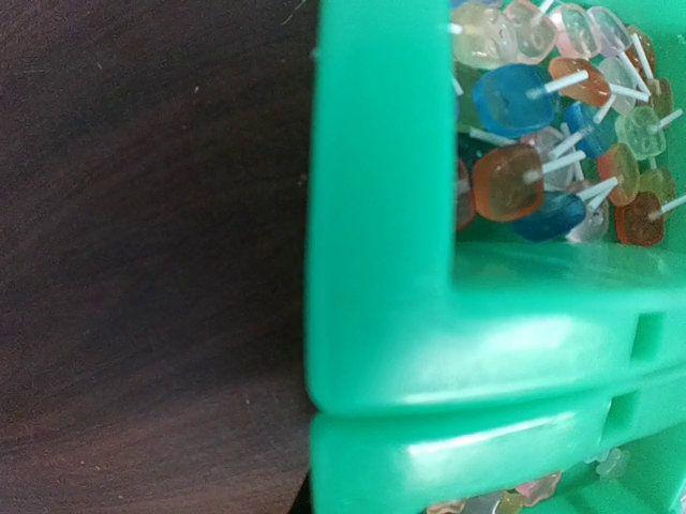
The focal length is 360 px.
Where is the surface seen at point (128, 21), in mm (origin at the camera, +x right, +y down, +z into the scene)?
(-84, -93, 96)

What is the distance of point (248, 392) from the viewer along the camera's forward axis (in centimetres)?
12.8

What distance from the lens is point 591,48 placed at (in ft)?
0.308

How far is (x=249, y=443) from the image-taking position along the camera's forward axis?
0.434ft

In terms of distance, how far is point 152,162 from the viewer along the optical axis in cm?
10.8

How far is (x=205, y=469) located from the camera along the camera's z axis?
0.133m

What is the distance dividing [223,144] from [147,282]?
5.6cm

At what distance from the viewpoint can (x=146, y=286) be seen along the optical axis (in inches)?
4.57

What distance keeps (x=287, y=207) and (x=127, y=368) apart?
9.1 cm

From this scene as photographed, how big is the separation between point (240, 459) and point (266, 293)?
2.98 inches

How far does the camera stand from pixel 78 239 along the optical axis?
0.360ft

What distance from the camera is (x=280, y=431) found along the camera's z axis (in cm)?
13.2

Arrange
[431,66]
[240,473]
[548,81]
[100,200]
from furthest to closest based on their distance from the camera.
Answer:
1. [240,473]
2. [100,200]
3. [548,81]
4. [431,66]

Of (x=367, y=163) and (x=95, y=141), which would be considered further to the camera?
(x=95, y=141)

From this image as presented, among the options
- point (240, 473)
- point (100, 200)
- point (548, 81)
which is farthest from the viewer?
point (240, 473)

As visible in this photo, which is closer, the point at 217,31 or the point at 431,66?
the point at 431,66

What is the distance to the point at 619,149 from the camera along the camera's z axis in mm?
101

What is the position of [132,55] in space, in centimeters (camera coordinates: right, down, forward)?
(-8.0, -7.8, 9.9)

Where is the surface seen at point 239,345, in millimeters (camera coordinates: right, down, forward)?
(-40, 28, 124)

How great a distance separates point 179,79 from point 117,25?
0.041 metres

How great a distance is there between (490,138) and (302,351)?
95 millimetres

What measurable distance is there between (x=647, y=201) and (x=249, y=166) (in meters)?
0.147
